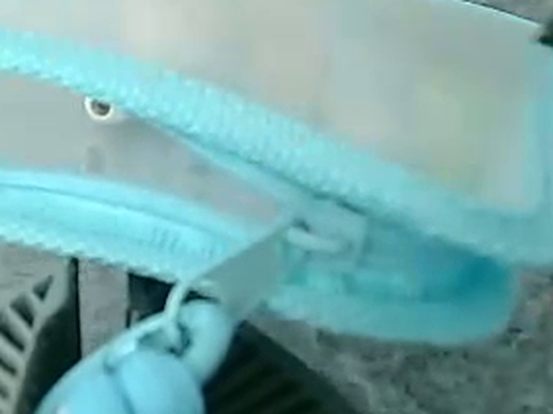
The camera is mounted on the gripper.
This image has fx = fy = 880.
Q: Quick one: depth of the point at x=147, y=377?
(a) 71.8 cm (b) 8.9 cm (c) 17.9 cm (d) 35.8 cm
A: (b) 8.9 cm
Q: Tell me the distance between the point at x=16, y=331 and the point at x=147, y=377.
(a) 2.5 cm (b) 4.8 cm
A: (a) 2.5 cm
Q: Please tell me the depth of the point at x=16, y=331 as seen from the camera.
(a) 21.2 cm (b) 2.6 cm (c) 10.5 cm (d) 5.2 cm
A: (c) 10.5 cm
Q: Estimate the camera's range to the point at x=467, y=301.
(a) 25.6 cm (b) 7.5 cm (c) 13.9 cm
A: (c) 13.9 cm
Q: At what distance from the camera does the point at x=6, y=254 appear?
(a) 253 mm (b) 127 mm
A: (a) 253 mm
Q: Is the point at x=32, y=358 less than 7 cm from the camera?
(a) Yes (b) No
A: (b) No
